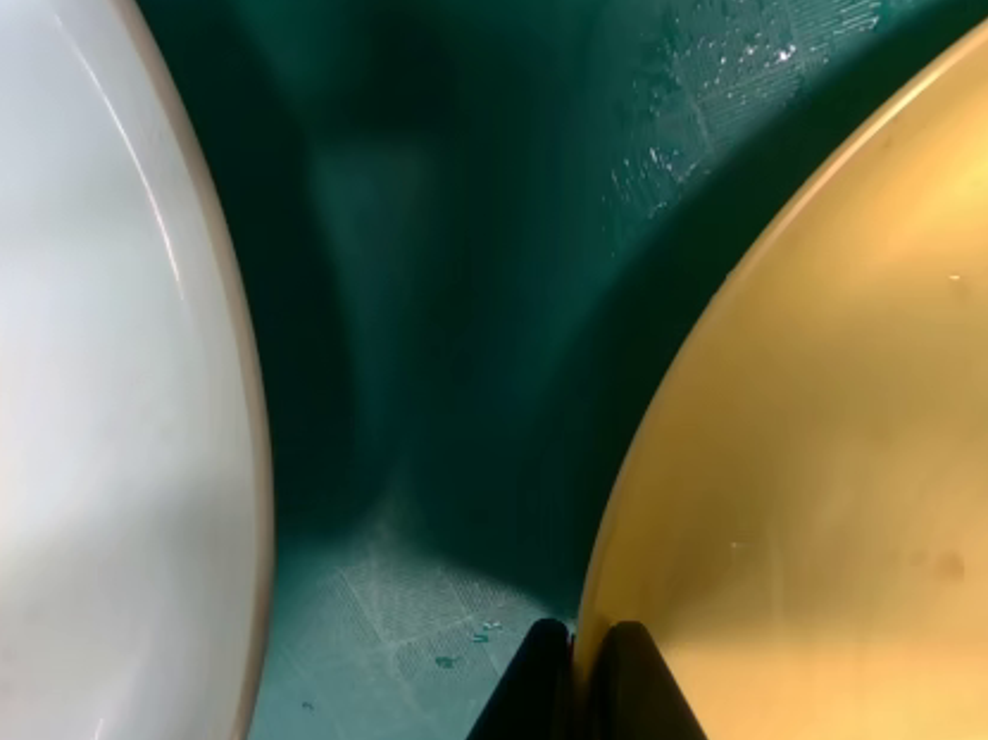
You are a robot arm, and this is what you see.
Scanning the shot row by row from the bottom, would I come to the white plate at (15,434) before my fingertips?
Nope

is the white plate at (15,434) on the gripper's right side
Nope

